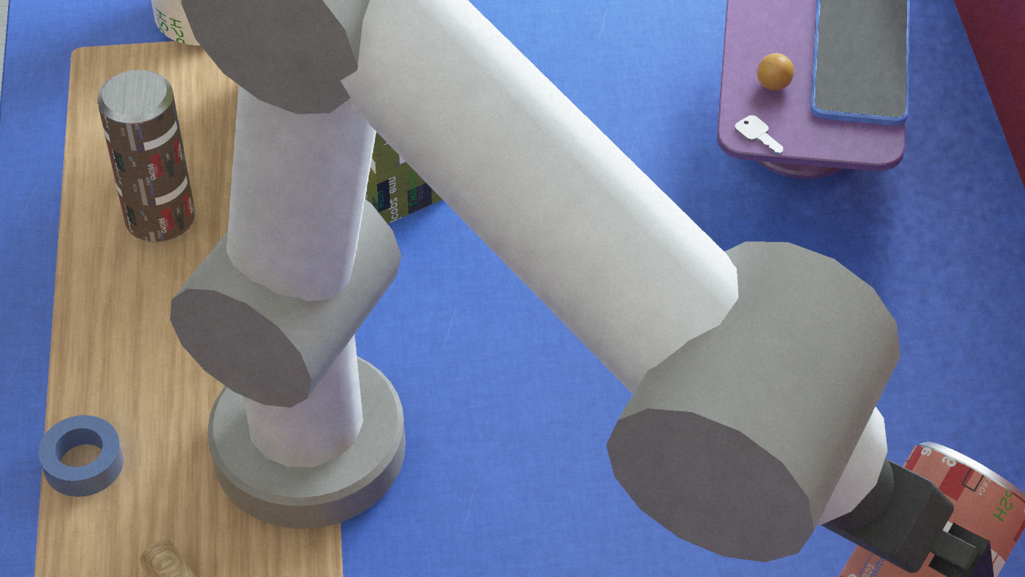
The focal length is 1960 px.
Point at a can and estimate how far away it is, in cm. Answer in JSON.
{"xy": [146, 155], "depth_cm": 138.9}
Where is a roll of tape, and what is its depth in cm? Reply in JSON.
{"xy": [90, 473], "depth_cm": 130.8}
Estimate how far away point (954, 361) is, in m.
1.394
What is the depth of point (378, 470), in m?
1.293
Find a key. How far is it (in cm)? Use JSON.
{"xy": [757, 133], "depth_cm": 141.3}
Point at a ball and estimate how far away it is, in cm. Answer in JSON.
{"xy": [775, 71], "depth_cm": 142.6}
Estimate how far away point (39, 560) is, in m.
1.287
